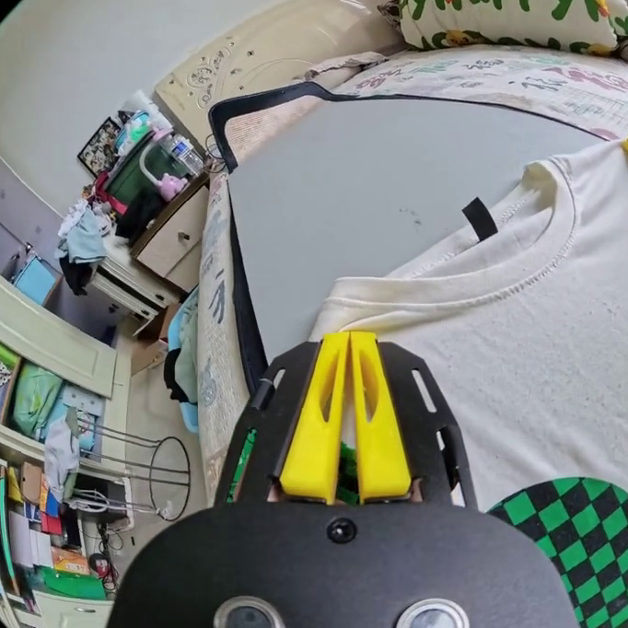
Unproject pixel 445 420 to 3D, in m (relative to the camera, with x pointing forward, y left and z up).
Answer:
(0.070, -0.041, -0.033)

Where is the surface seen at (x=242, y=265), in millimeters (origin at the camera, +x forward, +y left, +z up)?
(349, 99, 67)

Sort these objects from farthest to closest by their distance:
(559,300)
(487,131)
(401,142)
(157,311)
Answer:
(157,311) > (401,142) > (487,131) > (559,300)

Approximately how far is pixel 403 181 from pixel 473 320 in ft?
0.623

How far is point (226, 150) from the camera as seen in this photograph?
0.770m

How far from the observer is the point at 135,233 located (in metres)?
1.064

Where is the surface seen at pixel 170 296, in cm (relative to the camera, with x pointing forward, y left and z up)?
(127.9, 76.6, 10.1)

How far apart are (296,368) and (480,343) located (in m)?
0.107

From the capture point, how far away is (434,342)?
0.483 ft

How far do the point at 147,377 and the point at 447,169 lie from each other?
5.479 feet

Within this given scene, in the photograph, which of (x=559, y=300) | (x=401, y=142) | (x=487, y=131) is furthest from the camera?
(x=401, y=142)

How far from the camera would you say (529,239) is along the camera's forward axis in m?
0.137

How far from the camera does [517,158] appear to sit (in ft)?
0.602

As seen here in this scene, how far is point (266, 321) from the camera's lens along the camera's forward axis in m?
0.251

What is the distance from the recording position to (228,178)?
2.395ft

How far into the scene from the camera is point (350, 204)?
280 millimetres

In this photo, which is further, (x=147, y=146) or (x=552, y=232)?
(x=147, y=146)

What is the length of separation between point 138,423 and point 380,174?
63.34 inches

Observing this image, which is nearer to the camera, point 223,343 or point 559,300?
point 559,300

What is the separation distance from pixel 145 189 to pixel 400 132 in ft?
3.736

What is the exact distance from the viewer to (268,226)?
1.197ft

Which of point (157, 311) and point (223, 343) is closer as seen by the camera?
point (223, 343)

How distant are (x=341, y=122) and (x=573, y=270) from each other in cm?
57.3
